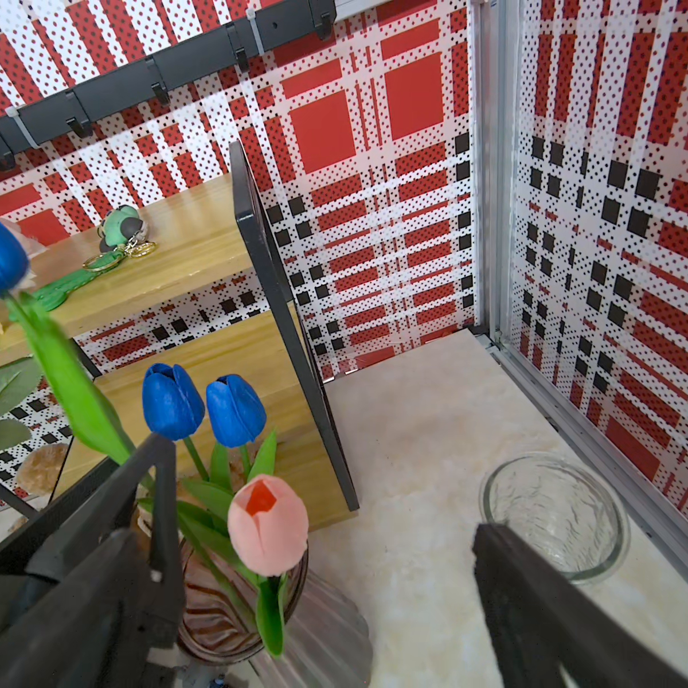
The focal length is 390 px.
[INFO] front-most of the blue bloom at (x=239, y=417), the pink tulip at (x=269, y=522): The pink tulip.
